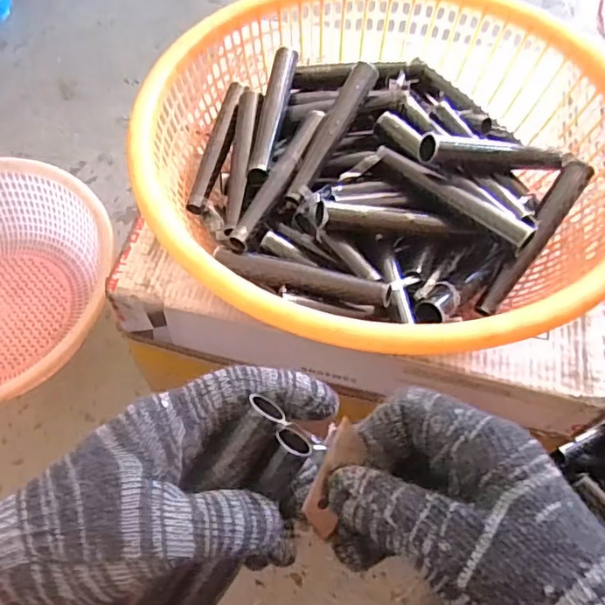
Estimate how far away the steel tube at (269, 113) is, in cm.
51.9
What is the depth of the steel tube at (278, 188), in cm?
48.5
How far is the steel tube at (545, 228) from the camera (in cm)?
45.5
